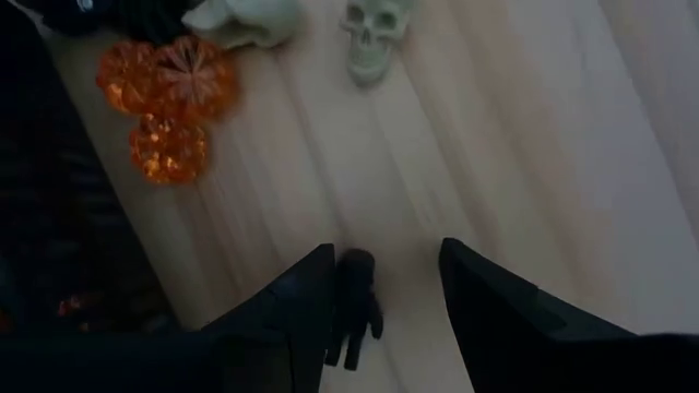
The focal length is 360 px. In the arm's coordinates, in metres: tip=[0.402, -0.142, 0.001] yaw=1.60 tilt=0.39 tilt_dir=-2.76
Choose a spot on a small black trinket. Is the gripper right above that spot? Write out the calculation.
Small black trinket: at (355, 306)
Going straight down, the gripper lands at: (387, 259)
Gap right in the picture ~ -0.009 m
Gap up in the picture ~ -0.015 m
Picture right, in the arm's axes = (cos(yaw), sin(yaw)) = (cos(1.60), sin(1.60)) = (-0.029, 1.000)
Picture up, in the arm's axes = (-sin(yaw), cos(yaw)) = (-1.000, -0.029)
Move = gap right * picture right + gap up * picture up = -0.009 * (-0.029, 1.000) + (-0.015) * (-1.000, -0.029) = (0.015, -0.009) m
Target = tip + move = (0.402, -0.142) + (0.015, -0.009) = (0.417, -0.151) m
Distance to move = sqrt(0.015**2 + (-0.009)**2) = 0.017 m
Lined up (within 0.02 m)? 0.017 < 0.02, so yes
